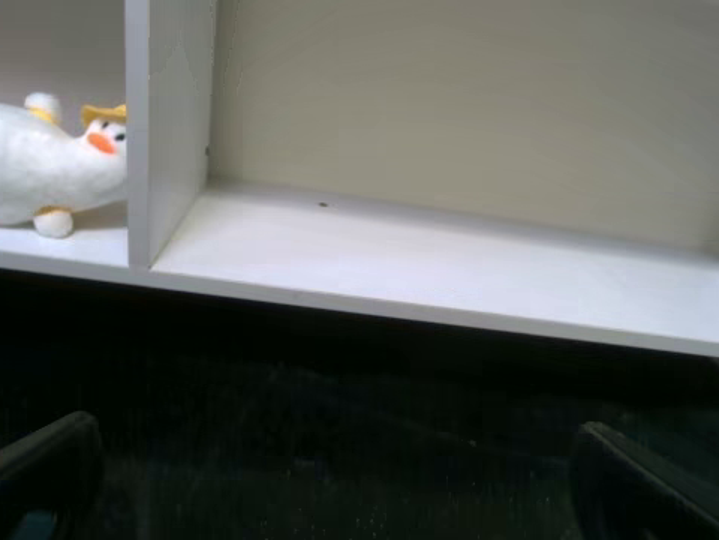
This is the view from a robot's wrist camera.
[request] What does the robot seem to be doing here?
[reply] Possibly reaching toward a shelf
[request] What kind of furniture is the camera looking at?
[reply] It is looking at a white shelf unit with a vertical divider.
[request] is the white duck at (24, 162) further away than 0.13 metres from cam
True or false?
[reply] True.
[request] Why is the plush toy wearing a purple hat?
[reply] The plush toy's hat is yellow, not purple.
